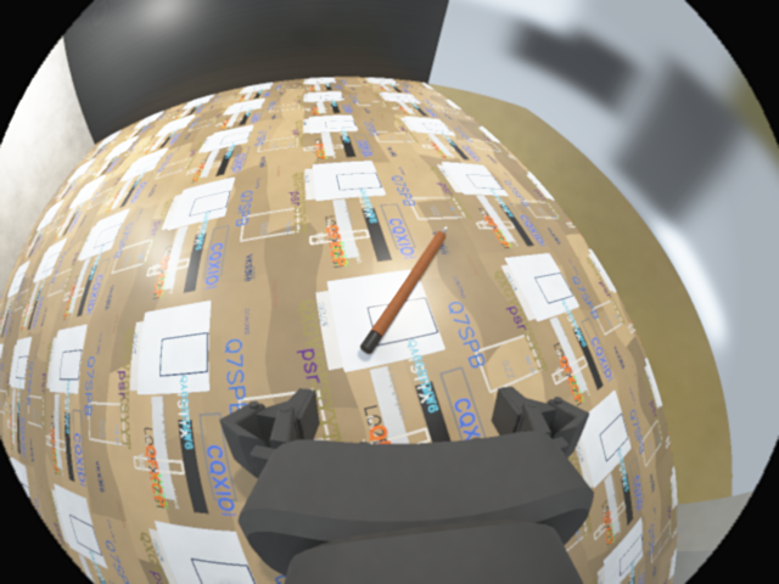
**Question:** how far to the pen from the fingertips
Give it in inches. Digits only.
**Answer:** 3.2

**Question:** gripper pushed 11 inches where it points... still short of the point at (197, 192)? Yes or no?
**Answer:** no

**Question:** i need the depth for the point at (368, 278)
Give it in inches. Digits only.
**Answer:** 7.5

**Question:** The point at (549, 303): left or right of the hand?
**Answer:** right

